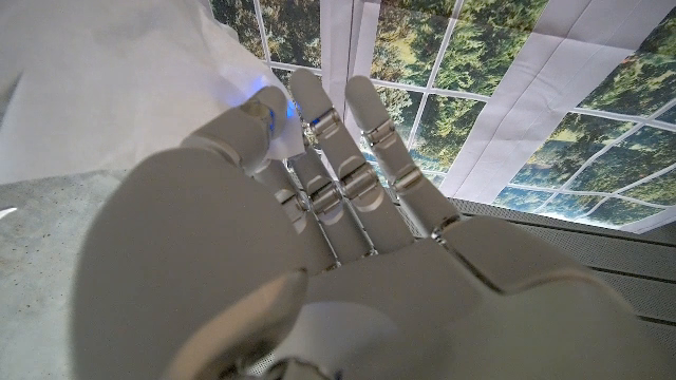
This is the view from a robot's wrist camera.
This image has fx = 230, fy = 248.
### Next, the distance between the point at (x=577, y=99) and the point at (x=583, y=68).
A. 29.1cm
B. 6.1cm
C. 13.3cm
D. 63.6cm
B. 6.1cm

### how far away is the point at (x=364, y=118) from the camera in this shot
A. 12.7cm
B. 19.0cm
A. 12.7cm

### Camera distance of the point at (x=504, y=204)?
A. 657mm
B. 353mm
A. 657mm

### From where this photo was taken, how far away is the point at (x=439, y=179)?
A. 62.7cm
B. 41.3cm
A. 62.7cm

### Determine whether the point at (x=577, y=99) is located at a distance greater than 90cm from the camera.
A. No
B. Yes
A. No

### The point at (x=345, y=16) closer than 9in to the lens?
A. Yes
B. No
B. No

